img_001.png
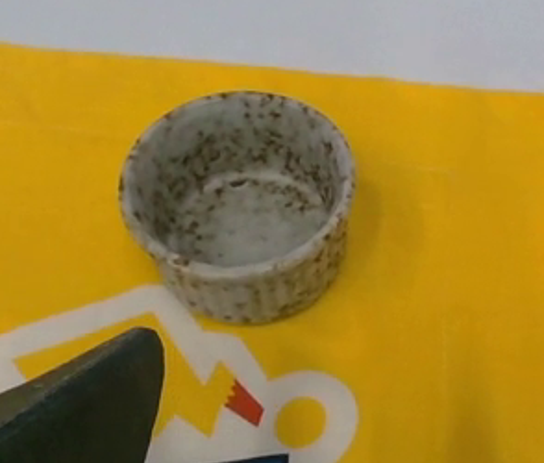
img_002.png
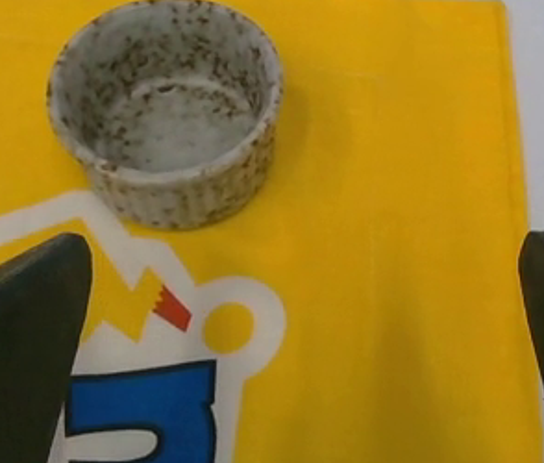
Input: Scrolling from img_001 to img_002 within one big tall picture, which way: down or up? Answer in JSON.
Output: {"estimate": "down"}
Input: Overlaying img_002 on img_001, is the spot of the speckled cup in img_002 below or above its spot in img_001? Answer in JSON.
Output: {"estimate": "above"}
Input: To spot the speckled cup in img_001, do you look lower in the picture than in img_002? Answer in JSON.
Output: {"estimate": "yes"}
